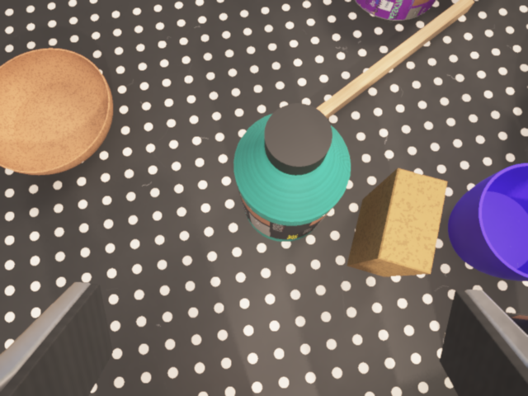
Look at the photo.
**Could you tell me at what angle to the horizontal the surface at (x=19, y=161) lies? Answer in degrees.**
About 48°

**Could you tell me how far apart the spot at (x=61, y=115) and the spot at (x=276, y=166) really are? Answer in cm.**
About 23.0 cm

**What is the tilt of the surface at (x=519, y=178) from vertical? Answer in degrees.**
About 4°

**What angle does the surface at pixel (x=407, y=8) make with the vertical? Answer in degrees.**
About 0°

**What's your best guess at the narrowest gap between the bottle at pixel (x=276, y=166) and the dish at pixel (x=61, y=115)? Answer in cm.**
About 11.4 cm

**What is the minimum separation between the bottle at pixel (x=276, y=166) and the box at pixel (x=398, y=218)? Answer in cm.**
About 2.7 cm

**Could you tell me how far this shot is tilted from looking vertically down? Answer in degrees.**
About 14°

